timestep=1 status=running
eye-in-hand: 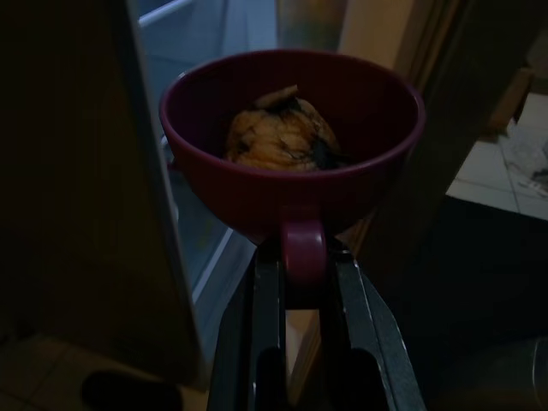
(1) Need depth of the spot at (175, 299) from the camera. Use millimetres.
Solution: 508 mm
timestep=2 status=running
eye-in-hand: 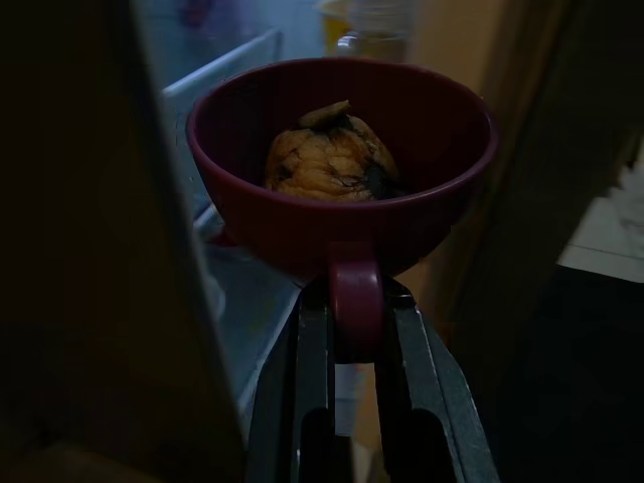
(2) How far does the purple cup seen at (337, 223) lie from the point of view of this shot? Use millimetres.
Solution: 95 mm
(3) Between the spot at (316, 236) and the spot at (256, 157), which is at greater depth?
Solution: the spot at (256, 157)
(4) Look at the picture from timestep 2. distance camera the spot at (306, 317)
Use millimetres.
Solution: 84 mm
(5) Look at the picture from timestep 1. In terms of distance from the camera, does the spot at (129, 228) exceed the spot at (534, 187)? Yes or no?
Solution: no
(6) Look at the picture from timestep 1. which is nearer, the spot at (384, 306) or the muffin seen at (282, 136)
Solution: the spot at (384, 306)
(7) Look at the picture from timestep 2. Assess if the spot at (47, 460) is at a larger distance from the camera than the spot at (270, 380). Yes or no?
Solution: yes
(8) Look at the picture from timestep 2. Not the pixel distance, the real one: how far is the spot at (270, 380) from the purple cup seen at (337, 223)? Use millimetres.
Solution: 38 mm
